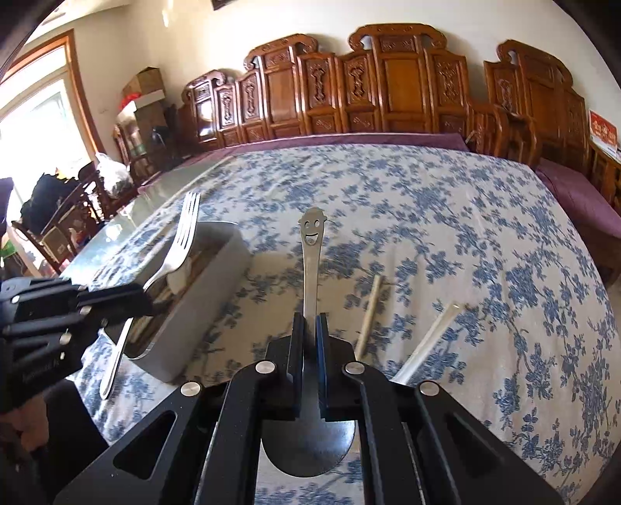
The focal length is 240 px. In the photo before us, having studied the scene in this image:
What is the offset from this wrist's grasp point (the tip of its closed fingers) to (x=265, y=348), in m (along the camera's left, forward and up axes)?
(0.043, 0.088, -0.046)

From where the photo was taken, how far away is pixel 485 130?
580 millimetres

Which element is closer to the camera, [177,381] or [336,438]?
[336,438]

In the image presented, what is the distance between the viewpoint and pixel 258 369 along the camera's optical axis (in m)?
0.08

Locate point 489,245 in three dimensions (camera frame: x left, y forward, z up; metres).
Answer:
(-0.236, 0.248, 0.022)

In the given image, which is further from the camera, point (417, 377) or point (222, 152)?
point (222, 152)

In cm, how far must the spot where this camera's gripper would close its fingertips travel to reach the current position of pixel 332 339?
3.0

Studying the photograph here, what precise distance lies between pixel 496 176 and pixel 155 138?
2096 mm

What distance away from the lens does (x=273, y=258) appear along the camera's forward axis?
311 mm

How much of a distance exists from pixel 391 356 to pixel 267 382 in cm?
14.7

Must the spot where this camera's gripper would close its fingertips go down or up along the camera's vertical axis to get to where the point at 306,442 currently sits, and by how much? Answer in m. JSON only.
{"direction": "down", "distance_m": 0.043}

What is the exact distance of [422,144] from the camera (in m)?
0.85

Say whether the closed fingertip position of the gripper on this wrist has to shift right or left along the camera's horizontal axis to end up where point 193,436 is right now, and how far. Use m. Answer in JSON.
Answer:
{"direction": "left", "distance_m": 0.035}

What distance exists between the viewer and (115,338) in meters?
0.20

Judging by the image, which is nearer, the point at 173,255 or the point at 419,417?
the point at 419,417

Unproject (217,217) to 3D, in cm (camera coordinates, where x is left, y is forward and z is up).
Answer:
(17.8, 43.6, 8.7)

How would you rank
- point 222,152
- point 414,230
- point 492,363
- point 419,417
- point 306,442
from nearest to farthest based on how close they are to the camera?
point 419,417 < point 306,442 < point 492,363 < point 414,230 < point 222,152

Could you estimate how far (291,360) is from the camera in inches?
3.37

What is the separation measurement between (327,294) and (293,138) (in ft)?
4.07

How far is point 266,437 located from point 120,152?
2.36 meters

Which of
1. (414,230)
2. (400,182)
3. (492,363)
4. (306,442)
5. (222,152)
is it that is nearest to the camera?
(306,442)

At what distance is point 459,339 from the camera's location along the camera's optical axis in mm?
179

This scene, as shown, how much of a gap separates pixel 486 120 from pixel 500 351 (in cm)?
82.5

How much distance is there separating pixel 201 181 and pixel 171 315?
1.845 feet

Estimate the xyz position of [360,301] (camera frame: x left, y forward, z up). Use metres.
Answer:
(-0.052, 0.236, -0.039)

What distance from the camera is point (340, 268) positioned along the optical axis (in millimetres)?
275

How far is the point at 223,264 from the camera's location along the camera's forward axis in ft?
0.85
